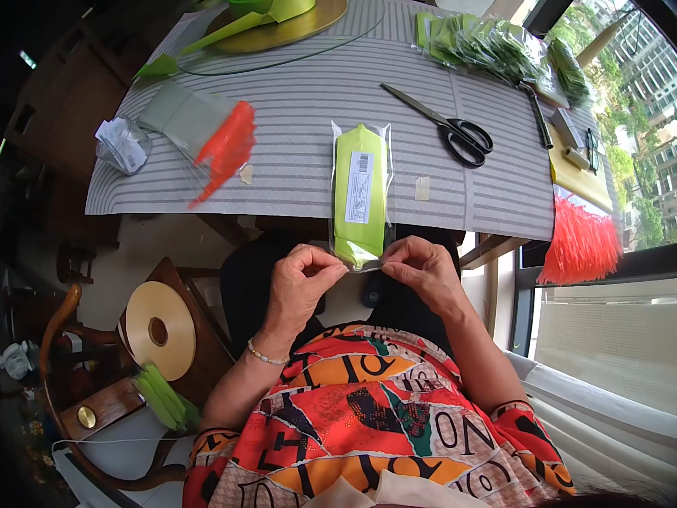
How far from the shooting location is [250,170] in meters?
0.34

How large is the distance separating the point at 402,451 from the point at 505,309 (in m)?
1.06

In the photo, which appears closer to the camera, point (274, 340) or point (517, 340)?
point (274, 340)

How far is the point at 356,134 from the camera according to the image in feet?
1.06

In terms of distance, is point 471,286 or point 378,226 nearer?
point 378,226

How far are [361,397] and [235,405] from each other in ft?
0.54

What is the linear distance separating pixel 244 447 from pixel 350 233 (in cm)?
28.4

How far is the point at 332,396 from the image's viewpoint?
0.823 feet

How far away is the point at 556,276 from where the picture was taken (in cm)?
33.7

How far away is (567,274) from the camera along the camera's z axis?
32.7cm

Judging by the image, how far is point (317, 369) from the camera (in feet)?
1.06

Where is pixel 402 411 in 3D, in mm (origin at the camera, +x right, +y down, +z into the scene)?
(61, 158, 219)

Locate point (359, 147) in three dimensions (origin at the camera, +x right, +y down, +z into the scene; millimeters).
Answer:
(26, -142, 324)

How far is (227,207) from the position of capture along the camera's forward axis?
1.118 ft

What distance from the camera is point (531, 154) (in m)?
0.34

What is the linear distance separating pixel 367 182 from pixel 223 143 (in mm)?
226

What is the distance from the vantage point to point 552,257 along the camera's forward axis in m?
0.33

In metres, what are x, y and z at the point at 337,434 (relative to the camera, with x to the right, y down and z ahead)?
(-0.004, 0.169, 0.200)

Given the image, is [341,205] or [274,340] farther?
[341,205]

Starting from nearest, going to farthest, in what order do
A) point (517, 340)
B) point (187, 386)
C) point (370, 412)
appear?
point (370, 412) < point (187, 386) < point (517, 340)

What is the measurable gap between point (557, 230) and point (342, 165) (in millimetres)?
368

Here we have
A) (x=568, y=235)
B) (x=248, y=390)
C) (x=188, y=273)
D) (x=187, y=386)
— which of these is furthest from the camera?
(x=188, y=273)

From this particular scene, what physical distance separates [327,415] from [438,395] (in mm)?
117
